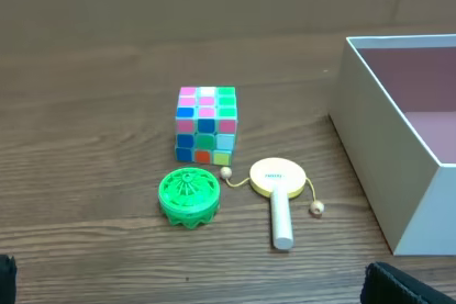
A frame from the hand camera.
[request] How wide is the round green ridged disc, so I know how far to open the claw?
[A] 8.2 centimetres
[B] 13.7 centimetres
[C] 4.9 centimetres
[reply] C
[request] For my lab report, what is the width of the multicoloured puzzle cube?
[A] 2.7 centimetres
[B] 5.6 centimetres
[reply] B
